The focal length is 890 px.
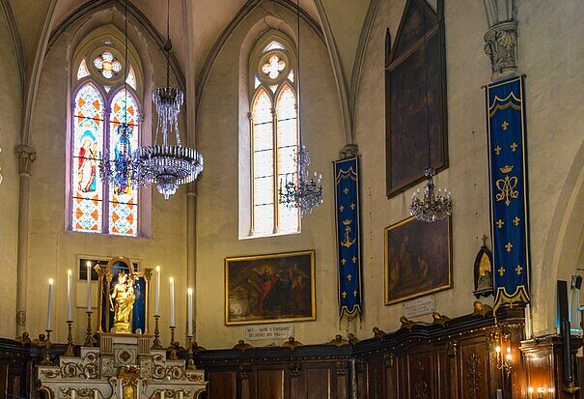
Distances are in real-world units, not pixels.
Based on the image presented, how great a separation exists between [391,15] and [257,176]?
16.9 feet

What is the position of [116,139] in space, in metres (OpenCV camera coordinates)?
(-4.40, -1.49, 22.37)

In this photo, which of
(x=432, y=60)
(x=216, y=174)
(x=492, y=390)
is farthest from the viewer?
(x=216, y=174)

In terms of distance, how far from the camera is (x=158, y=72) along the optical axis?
76.2ft

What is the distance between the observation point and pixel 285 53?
2295cm

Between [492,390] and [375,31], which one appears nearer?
[492,390]

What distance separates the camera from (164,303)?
70.4ft

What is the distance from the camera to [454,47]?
17583 millimetres

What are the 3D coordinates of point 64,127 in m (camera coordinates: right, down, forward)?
(-5.50, -1.75, 21.55)

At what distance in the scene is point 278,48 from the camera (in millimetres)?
23017

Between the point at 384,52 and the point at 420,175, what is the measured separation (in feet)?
11.9

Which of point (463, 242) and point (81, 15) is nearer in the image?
point (463, 242)

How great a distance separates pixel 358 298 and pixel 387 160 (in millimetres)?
3145

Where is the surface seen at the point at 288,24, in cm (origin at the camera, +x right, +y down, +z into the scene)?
(-11, -434, 2267)

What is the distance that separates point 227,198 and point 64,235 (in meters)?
4.05

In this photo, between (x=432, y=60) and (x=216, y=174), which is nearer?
(x=432, y=60)

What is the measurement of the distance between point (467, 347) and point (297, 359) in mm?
5346

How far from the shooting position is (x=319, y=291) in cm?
2074

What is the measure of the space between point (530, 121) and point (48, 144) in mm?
11344

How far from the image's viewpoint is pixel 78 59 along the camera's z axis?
22531mm

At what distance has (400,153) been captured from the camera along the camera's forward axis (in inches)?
743

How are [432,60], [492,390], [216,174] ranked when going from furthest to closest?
[216,174], [432,60], [492,390]

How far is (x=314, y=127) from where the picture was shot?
71.3ft
